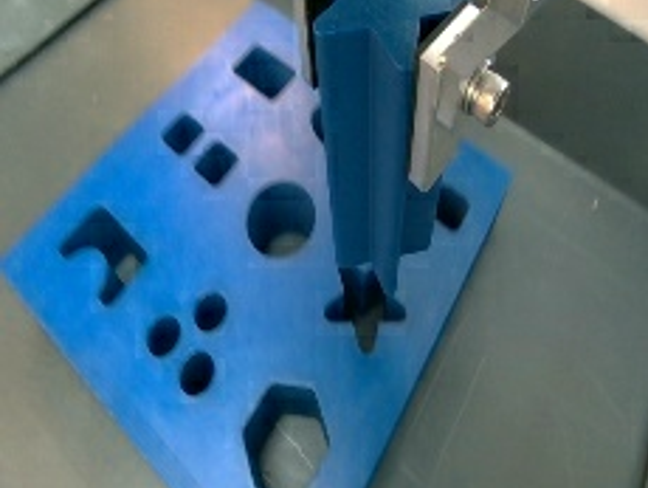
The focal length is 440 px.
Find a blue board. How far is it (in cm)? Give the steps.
Position in the image: (190, 277)
Endpoints: (128, 134), (405, 403)
Span in pixels = sqrt((405 - 128)**2 + (403 - 134)**2) = 386 px
Actual span ~ 22.3 cm
Distance from the camera = focal length * actual span / span in pixels = 440 * 22.3 / 386 = 25.4 cm
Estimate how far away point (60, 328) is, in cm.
24.0
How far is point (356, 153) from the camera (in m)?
0.138
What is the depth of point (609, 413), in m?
0.273
